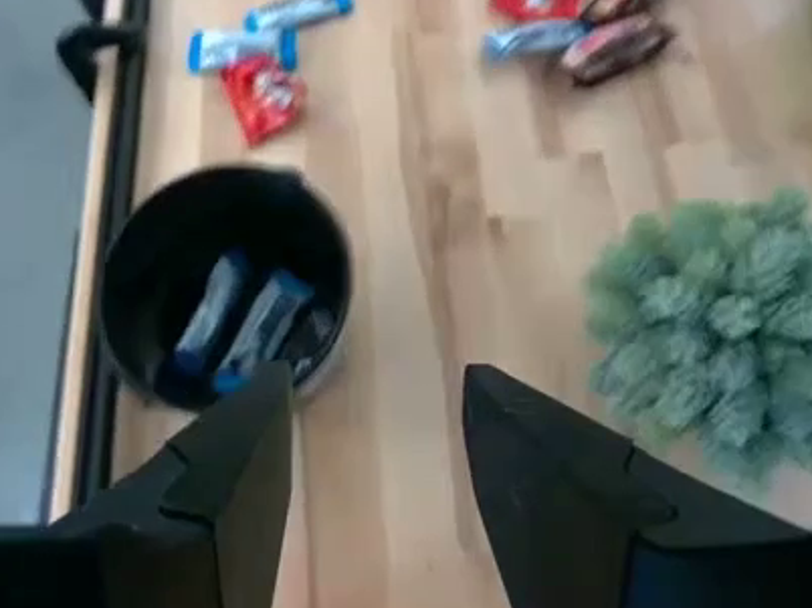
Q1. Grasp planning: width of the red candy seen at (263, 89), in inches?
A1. Approx. 2.3 in

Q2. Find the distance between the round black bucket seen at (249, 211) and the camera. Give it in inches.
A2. Approx. 16.5 in

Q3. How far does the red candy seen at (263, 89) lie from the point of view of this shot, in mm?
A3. Approx. 526 mm

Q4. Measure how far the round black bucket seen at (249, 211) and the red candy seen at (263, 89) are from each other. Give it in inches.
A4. Approx. 6.0 in

